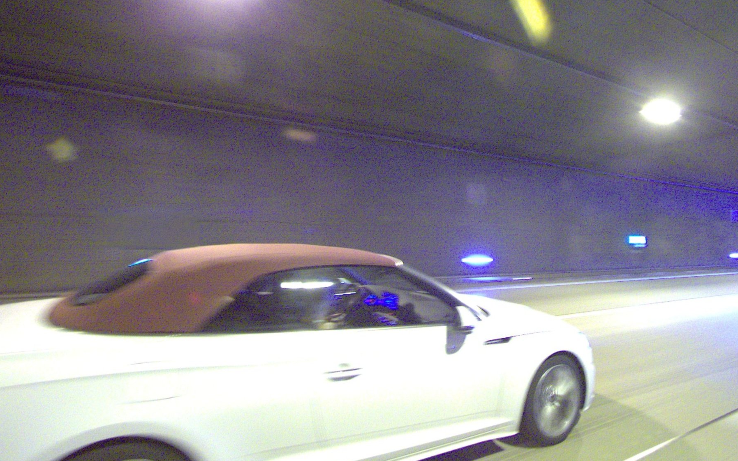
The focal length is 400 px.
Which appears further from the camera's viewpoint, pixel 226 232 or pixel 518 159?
pixel 518 159

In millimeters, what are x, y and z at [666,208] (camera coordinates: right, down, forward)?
(14966, -1063, 20390)

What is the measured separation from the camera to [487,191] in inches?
567

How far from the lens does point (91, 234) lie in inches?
333

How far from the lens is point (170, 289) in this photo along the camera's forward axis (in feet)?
6.32

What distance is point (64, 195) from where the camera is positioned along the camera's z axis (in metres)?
8.26

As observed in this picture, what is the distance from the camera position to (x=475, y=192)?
1407 centimetres

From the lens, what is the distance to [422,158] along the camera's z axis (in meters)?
13.0

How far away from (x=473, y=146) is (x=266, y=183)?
7324mm

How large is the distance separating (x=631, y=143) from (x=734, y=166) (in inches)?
363

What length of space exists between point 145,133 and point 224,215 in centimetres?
240

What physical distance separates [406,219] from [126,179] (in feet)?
24.6

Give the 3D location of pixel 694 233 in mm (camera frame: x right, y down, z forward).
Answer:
(17517, 185, 21800)

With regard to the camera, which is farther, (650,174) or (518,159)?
(650,174)

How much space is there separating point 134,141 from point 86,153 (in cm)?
94

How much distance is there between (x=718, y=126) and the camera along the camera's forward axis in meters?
12.9

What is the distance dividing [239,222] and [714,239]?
85.5ft

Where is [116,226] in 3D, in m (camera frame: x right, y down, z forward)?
(-5.44, -0.09, 8.74)

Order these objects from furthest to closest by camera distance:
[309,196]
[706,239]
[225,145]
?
[706,239] > [309,196] > [225,145]

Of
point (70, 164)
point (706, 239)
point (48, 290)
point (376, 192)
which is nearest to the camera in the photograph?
point (48, 290)

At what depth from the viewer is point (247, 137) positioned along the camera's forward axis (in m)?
10.2

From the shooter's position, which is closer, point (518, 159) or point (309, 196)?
point (309, 196)

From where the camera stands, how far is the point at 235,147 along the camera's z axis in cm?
1002
